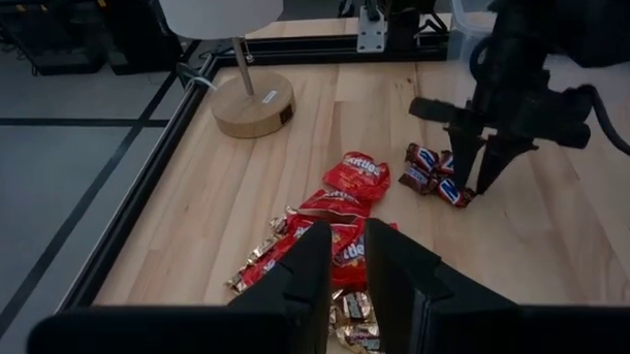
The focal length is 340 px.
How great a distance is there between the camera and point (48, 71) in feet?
8.12

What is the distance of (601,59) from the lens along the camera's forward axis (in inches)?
10.40

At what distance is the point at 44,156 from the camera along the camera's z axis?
1886 mm

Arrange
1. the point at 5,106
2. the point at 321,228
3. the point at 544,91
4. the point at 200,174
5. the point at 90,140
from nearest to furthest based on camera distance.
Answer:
the point at 321,228 → the point at 544,91 → the point at 200,174 → the point at 90,140 → the point at 5,106

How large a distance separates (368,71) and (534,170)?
324 mm

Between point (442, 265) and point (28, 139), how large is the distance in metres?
2.63

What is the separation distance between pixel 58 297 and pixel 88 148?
0.91 m

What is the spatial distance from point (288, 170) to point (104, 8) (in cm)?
223.6

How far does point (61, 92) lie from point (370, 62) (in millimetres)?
2556

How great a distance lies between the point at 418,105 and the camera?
0.36 m

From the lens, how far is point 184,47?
2441mm

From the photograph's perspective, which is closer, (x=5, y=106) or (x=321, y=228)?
(x=321, y=228)

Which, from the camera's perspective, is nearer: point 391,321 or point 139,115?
point 391,321

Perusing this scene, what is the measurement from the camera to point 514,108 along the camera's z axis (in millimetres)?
324

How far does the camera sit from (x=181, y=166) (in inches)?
20.21

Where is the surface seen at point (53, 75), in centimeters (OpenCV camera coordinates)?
(-197.6, -76.4, 247.8)

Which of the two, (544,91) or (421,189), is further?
(421,189)

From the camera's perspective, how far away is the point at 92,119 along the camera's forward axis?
207.3cm

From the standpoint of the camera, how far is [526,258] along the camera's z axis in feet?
1.19

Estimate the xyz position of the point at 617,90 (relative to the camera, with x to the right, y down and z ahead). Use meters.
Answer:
(0.466, -0.134, 0.514)

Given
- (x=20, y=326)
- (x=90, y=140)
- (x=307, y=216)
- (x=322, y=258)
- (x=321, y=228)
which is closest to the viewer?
(x=322, y=258)

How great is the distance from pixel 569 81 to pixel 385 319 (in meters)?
0.62

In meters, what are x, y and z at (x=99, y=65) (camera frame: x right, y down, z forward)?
(-1.610, -0.834, 2.462)
